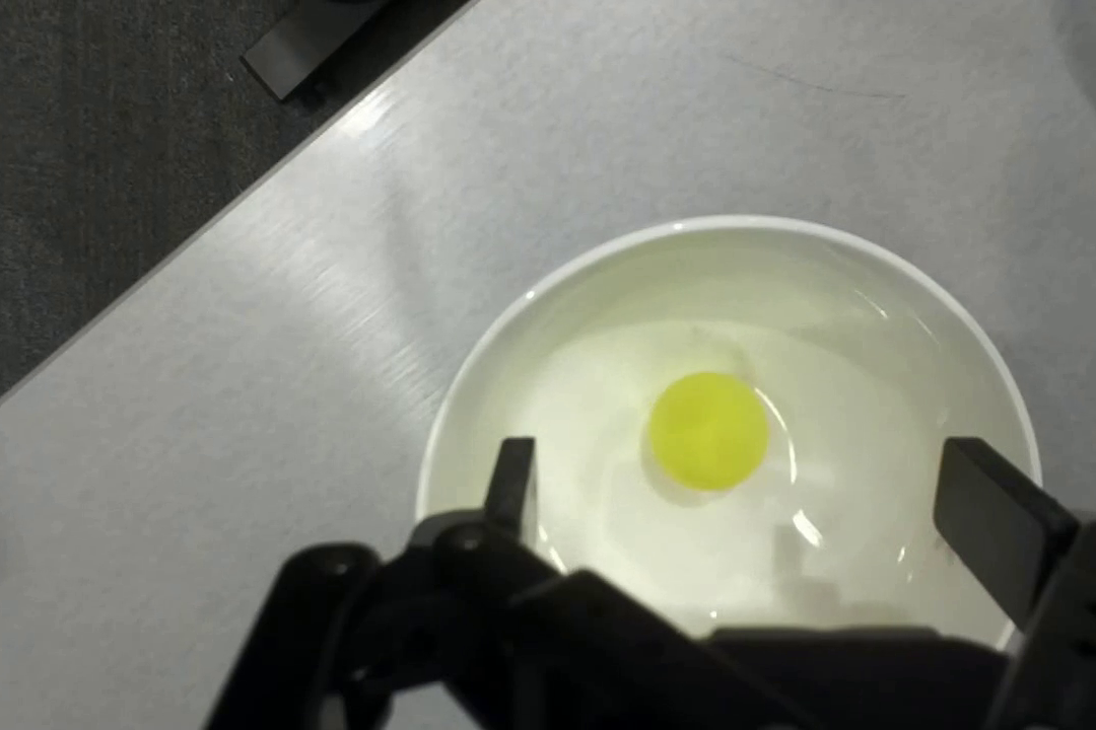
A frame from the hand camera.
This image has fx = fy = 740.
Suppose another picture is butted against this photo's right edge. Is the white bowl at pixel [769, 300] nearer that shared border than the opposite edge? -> yes
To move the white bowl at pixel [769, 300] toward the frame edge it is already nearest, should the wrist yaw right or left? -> left
